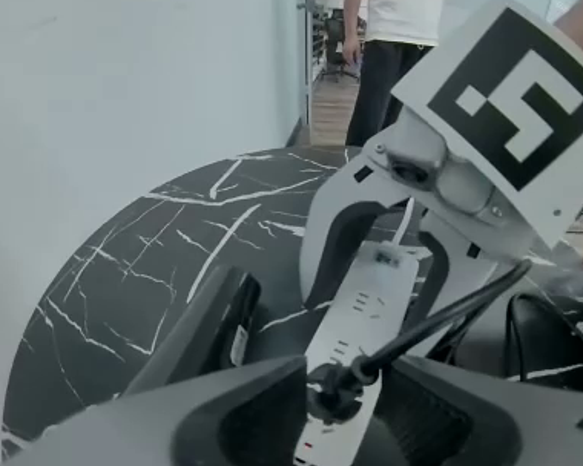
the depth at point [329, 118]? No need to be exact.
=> about 2.24 m
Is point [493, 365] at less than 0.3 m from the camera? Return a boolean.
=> true
